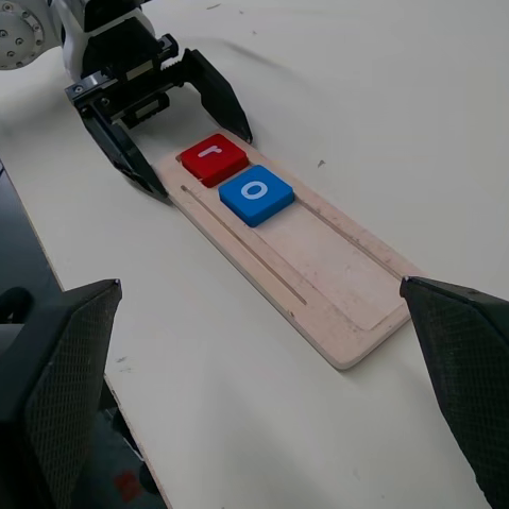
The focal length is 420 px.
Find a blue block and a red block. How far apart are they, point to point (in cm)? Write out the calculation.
Blue block: pixel (256, 194), depth ≈ 23.7 cm
Red block: pixel (216, 158), depth ≈ 26.3 cm
Difference across the image ≈ 3.5 cm
Depth difference = 26.3 - 23.7 = 2.6 cm
Straight-line distance = sqrt(difference across the image^2 + depth difference^2) = sqrt(3.5^2 + 2.6^2) = 4.4 cm
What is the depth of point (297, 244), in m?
0.22
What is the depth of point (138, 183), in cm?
28.2
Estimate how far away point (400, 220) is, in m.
0.22
